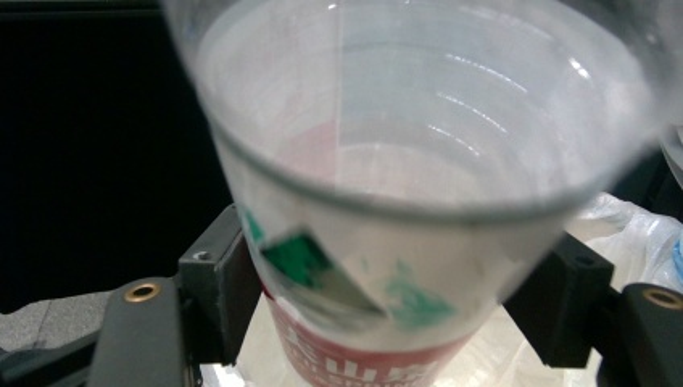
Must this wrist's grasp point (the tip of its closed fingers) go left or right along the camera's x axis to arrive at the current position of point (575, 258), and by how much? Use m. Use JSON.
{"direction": "right", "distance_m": 0.039}

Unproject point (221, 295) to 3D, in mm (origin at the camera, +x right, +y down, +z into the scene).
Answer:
(-24, 21, 71)

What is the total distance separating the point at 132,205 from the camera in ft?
3.106

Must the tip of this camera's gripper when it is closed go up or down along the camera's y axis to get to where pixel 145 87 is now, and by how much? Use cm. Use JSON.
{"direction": "up", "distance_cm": 24.8}

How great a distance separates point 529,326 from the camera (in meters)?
0.081

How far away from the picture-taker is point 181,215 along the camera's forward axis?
1.005 metres

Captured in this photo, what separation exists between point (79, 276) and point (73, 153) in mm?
407

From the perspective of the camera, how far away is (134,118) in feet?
2.713

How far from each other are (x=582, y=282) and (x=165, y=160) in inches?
38.58

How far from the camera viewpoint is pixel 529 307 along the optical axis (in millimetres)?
81

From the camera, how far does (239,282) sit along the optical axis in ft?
0.253

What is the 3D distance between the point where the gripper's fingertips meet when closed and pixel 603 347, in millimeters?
66

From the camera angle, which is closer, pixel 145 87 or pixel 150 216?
pixel 145 87

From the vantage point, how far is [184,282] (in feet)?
0.230

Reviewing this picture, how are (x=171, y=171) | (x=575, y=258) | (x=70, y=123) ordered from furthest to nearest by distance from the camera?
(x=171, y=171) → (x=70, y=123) → (x=575, y=258)

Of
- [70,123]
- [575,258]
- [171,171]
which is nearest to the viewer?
[575,258]

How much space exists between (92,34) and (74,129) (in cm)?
22.5

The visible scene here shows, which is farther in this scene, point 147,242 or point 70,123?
point 147,242

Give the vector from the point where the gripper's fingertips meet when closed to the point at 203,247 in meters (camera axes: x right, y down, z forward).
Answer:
(-0.038, 0.005, -0.038)

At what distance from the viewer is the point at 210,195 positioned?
998 mm

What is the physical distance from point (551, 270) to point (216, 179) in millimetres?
986

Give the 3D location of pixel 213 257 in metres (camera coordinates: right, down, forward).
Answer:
(-0.026, 0.013, 0.071)

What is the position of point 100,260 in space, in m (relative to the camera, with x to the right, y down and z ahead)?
(-0.699, 0.196, 1.011)

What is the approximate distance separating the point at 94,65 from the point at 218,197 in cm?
42.7

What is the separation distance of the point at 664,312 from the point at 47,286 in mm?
1330

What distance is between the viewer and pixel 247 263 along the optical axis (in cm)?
8.2
